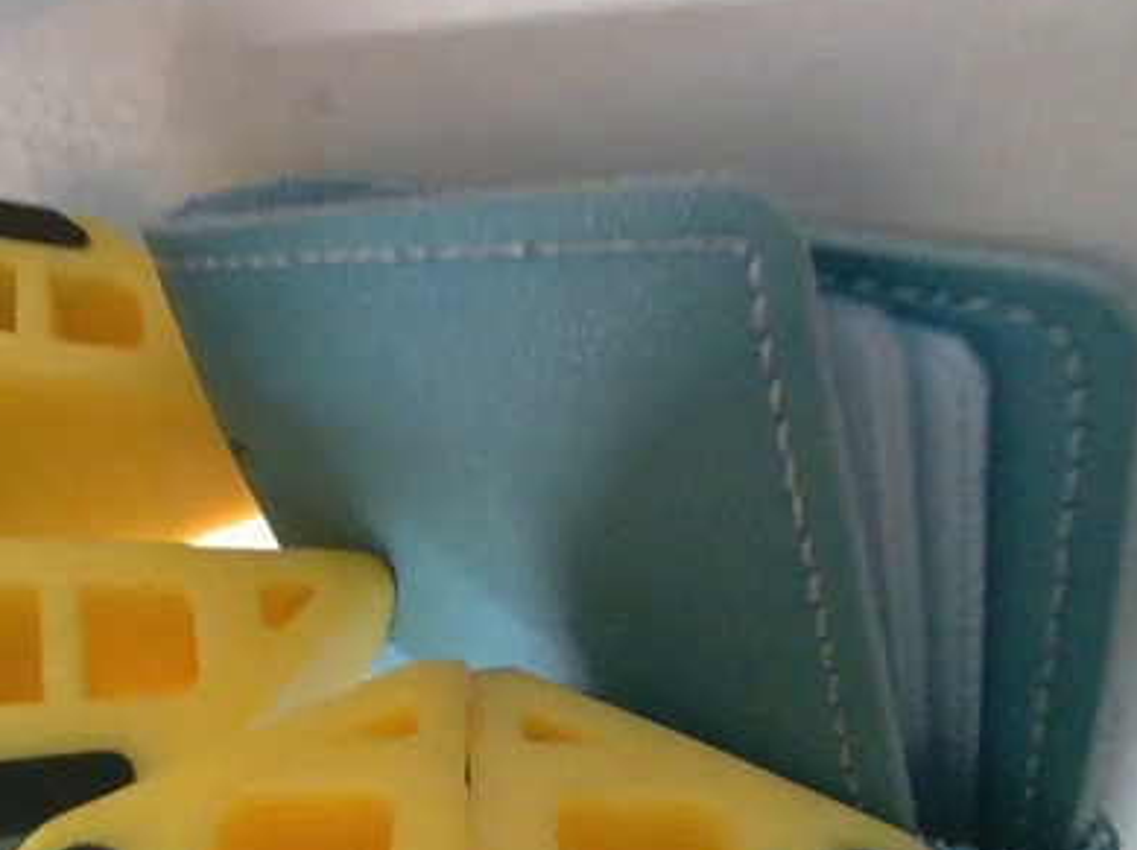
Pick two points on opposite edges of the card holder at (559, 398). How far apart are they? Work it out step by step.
True span ≈ 8.1 cm
Opposite edges: (253, 190), (1107, 656)
Span in the image = √((1107 - 253)² + (656 - 190)²) = 973 px
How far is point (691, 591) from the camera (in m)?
0.080
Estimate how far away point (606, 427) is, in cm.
7.8
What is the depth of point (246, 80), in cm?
11.6
